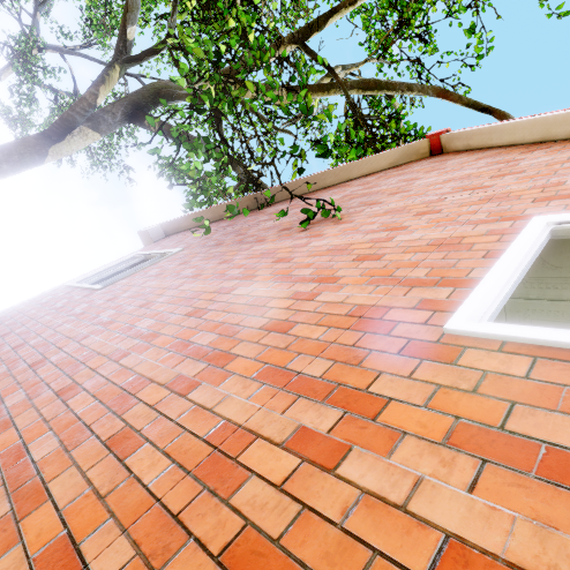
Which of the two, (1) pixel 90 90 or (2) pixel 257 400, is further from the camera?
(1) pixel 90 90

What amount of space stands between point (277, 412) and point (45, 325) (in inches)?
158

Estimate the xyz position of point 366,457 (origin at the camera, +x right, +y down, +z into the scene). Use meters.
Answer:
(0.26, 0.55, 1.11)

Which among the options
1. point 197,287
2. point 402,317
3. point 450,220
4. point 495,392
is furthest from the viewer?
point 197,287

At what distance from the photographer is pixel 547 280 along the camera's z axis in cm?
311

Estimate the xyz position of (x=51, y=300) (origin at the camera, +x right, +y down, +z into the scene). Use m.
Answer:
(-3.51, 0.27, 5.94)

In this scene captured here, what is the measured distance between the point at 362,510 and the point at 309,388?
0.64 metres

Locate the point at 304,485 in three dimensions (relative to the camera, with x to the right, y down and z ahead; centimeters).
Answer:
(6, 63, 110)

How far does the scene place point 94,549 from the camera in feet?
3.86

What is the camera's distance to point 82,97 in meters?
8.10

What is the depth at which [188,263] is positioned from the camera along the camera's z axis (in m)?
4.99

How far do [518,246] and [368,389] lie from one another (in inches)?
53.1

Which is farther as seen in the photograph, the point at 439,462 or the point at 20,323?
the point at 20,323

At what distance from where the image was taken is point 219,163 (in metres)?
5.35

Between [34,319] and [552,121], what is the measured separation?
22.4 feet

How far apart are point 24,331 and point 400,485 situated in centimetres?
488

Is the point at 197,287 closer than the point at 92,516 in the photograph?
No

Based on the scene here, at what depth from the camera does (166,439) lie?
5.21ft

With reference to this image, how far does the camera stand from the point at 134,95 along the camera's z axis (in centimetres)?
896

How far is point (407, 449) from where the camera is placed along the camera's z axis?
3.54 ft

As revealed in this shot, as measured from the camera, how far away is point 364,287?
2328mm

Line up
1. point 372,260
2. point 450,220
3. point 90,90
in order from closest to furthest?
point 372,260 → point 450,220 → point 90,90

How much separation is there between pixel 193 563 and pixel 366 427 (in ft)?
2.14
